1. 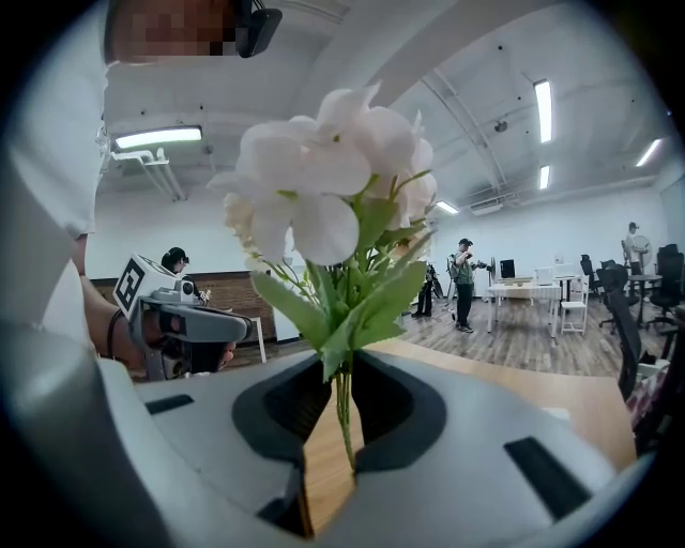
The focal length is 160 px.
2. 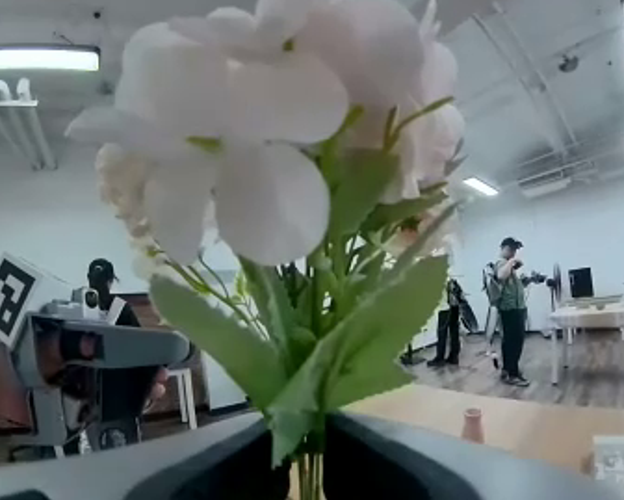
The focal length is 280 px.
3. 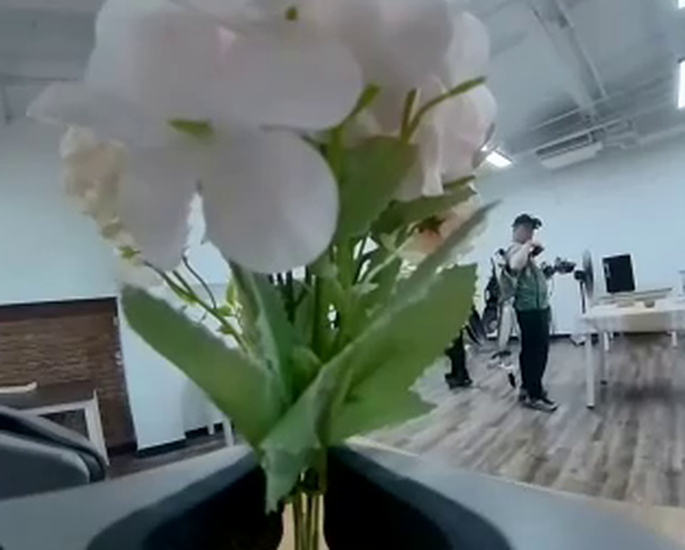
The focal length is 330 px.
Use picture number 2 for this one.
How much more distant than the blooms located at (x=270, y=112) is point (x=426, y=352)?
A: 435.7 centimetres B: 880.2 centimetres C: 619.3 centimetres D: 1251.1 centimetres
A
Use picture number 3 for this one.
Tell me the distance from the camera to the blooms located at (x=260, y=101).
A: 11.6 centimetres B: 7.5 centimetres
B
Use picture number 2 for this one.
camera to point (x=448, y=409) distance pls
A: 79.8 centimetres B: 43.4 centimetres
A
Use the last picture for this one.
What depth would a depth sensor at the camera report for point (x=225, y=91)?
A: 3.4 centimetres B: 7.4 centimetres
B
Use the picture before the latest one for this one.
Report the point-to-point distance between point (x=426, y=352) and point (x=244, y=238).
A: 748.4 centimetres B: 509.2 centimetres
B
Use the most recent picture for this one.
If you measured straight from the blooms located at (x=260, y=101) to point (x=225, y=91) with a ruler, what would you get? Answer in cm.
1.0 centimetres.
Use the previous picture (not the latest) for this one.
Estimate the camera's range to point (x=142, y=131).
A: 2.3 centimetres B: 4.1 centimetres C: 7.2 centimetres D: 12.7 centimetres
C
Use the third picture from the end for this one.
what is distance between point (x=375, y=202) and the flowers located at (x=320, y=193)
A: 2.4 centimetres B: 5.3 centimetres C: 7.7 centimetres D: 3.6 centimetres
A
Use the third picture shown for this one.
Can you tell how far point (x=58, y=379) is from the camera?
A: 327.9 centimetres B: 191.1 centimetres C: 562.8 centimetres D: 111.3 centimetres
B
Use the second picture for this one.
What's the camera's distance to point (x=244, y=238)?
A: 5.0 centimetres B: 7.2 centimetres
B
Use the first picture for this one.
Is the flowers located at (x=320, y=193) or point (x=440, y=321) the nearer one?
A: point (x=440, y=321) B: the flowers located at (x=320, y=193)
B
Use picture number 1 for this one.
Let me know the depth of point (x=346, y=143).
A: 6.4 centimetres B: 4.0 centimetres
A
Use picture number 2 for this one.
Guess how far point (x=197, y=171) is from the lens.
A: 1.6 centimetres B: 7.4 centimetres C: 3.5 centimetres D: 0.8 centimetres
B
